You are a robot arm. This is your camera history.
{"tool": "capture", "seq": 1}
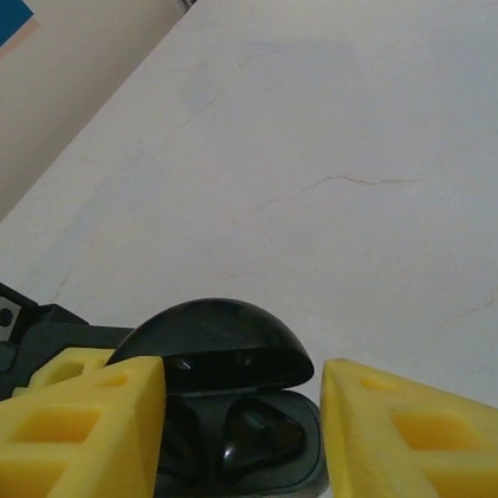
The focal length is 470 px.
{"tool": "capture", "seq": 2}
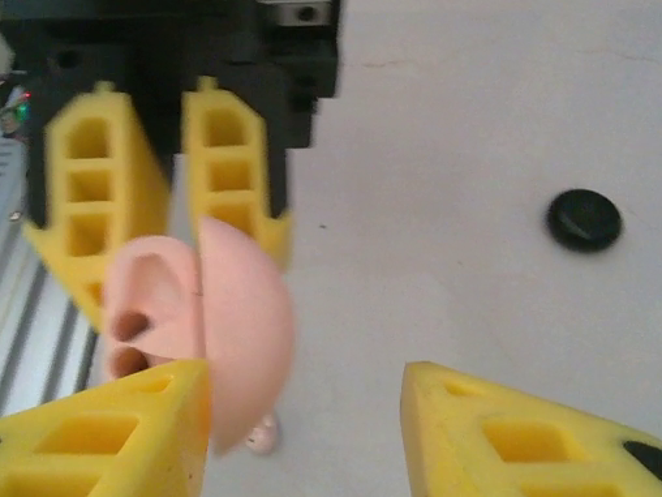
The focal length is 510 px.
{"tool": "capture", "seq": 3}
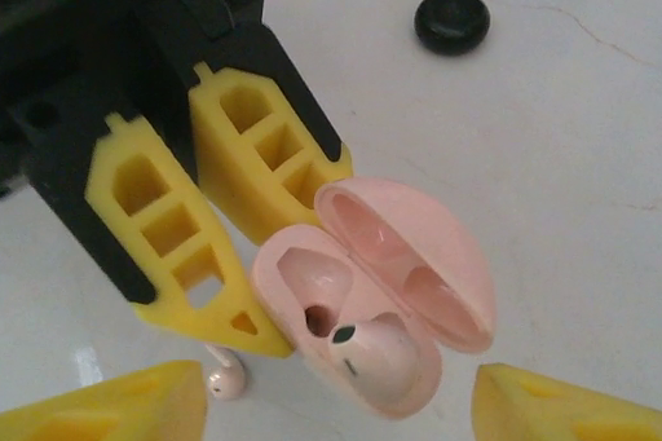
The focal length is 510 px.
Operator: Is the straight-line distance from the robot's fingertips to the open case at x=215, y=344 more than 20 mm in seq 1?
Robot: no
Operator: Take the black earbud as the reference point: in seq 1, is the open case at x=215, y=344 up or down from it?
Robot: up
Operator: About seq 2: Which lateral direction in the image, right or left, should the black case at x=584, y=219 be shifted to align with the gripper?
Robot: left
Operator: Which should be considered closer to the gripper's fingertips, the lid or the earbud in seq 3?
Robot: lid
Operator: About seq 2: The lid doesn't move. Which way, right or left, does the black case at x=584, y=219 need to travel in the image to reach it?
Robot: left
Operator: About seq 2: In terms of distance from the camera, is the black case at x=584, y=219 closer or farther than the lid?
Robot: farther
